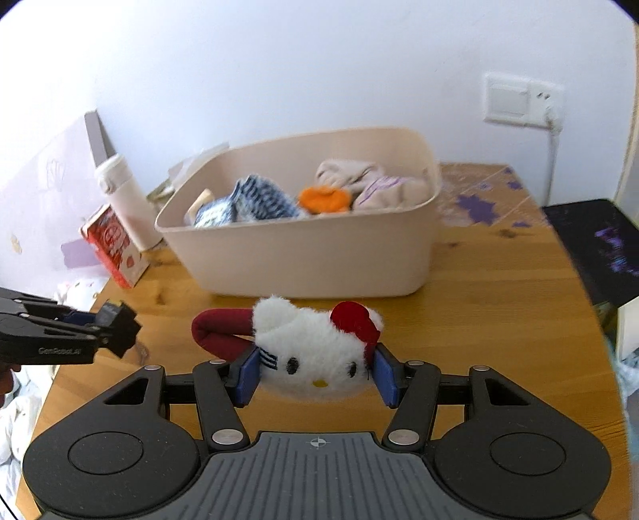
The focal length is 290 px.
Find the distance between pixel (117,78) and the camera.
15.8 inches

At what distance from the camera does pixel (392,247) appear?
9.3 inches

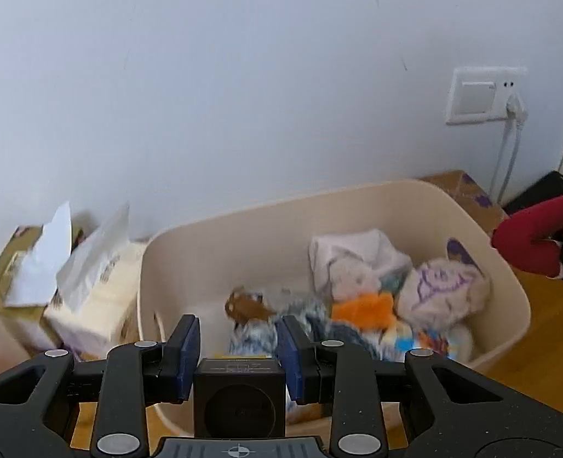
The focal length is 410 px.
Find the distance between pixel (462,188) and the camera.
22.0 inches

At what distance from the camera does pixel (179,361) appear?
4.0 inches

